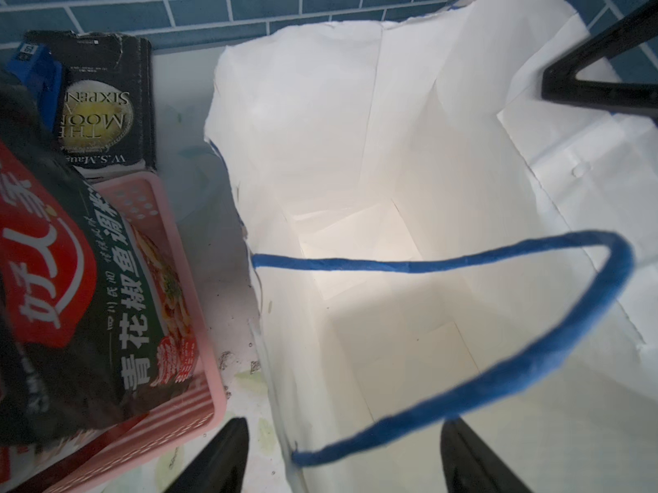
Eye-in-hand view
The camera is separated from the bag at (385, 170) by 0.268 m.
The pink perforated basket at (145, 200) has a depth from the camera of 0.322 m.
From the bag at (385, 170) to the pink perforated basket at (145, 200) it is 0.264 m.
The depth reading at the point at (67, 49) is 0.418 m.
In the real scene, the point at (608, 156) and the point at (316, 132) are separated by 0.167 m, point to point.
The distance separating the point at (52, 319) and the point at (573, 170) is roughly 0.270 m.
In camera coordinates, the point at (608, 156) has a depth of 0.136 m.
